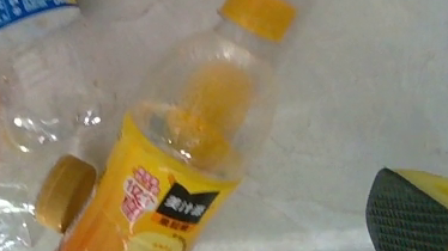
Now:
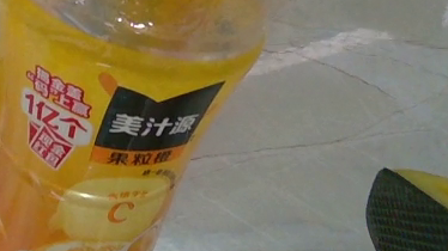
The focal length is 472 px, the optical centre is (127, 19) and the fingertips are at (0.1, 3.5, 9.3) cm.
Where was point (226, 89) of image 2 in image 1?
[219, 197]
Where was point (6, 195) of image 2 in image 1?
[97, 237]
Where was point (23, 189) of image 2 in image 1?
[109, 234]
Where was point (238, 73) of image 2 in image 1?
[226, 190]
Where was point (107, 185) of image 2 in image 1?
[154, 237]
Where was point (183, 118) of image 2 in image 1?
[199, 206]
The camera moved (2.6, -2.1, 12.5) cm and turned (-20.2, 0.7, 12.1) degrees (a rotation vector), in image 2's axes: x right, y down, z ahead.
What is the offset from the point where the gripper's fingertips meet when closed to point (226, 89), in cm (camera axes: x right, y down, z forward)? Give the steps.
In image 1: (219, 197)
Lens distortion: small
With the camera's turn undone = (219, 197) rotated by (20.2, -0.7, -12.1) degrees = (224, 3)
Disparity in y = 3 − 89 = -86 px
Pixels from centre = 3 − 19 = -16 px
Depth = (focal length × move down − pixels from centre × move ahead) / disparity = (472 × (-2.1) − (-16) × 12.5) / (-86) = (-991.2 − (-200)) / (-86) = -791.2 / (-86) = 9.2 cm
Right of the camera = (x − centre x) × depth / focal length = (226 − 127) × 9.2 / 472 = 1.9 cm
Down from the camera = (y − centre y) × depth / focal length = (89 − 19) × 9.2 / 472 = 1.4 cm
Offset = (right, down, depth) − fingertips = (1.9, 1.4, 9.2) − (0.1, 3.5, 9.3) = (1.8, -2.1, -0.1) cm
Between the fingers? no
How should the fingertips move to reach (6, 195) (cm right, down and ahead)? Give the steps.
In image 1: (97, 237)
Lens distortion: small
With the camera's turn undone = (97, 237) rotated by (20.2, -0.7, -12.1) degrees = (120, 60)
Disparity in y = 60 − 195 = -135 px
Pixels from centre = 60 − 19 = 41 px
Depth = (focal length × move down − pixels from centre × move ahead) / disparity = (472 × (-2.1) − 41 × 12.5) / (-135) = (-991.2 − 512.5) / (-135) = -1503.7 / (-135) = 11.1 cm
Right of the camera = (x − centre x) × depth / focal length = (6 − 127) × 11.1 / 472 = -2.8 cm
Down from the camera = (y − centre y) × depth / focal length = (195 − 19) × 11.1 / 472 = 4.1 cm
Offset = (right, down, depth) − fingertips = (-2.8, 4.1, 11.1) − (0.1, 3.5, 9.3) = (-2.9, 0.6, 1.8) cm
Between the fingers? maybe
